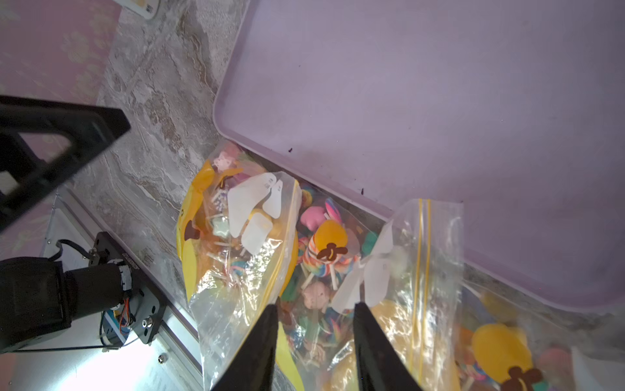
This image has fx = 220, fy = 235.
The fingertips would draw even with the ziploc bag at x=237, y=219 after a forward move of 85mm.
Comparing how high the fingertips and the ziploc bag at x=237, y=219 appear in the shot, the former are lower.
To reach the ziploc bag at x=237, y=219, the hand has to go left.
